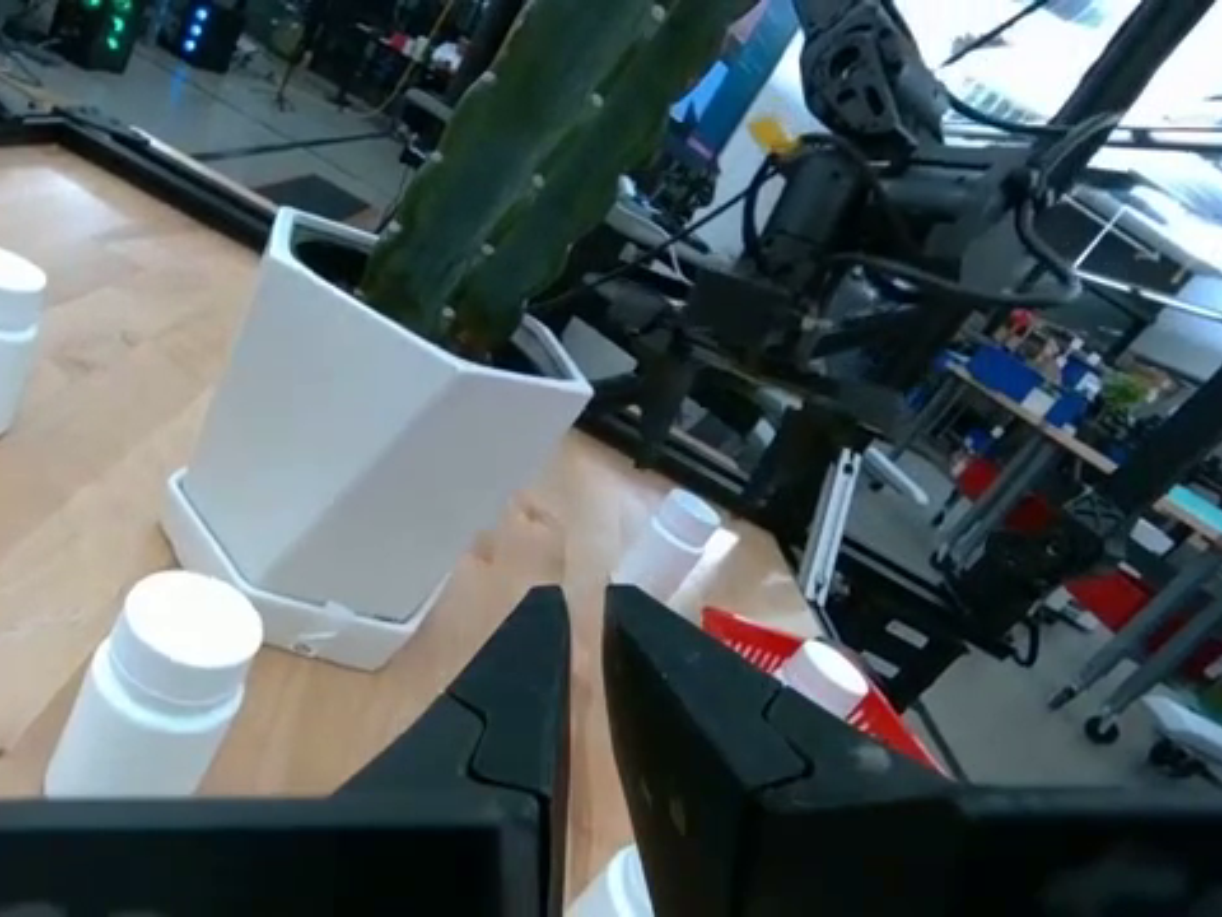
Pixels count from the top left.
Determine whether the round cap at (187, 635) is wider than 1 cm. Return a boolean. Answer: true
